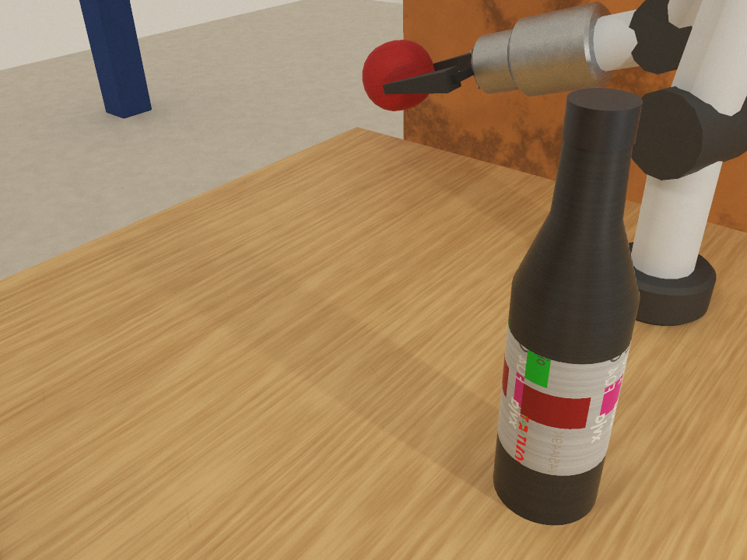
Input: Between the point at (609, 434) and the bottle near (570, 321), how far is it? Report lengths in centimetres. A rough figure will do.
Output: 9
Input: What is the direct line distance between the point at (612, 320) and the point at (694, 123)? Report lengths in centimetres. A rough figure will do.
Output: 21
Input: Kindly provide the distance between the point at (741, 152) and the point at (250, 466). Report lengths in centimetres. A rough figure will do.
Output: 40
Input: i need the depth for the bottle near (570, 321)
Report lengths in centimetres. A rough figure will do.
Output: 31
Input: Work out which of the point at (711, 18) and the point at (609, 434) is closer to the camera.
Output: point at (609, 434)
